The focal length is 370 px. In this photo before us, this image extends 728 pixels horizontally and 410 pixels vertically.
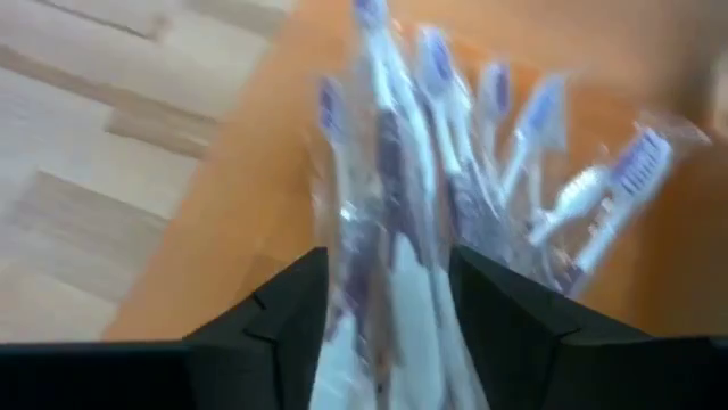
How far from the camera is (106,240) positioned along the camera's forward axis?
176 millimetres

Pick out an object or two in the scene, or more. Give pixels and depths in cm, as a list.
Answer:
- purple toothbrushes (391, 148): 13.0 cm

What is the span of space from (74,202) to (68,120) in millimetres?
46

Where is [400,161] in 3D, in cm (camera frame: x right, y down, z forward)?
(1.3, -1.4, 12.8)

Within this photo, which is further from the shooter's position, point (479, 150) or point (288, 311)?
point (479, 150)

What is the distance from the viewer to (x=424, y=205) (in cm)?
12.5

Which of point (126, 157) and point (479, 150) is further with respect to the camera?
point (126, 157)

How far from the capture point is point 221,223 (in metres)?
0.178

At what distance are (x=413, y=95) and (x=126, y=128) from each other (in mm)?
151

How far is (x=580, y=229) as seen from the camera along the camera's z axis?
0.157 meters

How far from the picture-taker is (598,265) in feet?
0.562

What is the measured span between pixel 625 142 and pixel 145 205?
0.242 meters

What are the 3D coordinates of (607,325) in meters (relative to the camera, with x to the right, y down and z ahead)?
(0.042, 0.021, 0.063)

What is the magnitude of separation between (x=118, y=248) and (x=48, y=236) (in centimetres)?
3.6

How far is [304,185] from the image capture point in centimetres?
18.3

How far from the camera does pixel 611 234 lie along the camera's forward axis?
5.99 inches

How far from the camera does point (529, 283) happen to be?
8.0 centimetres
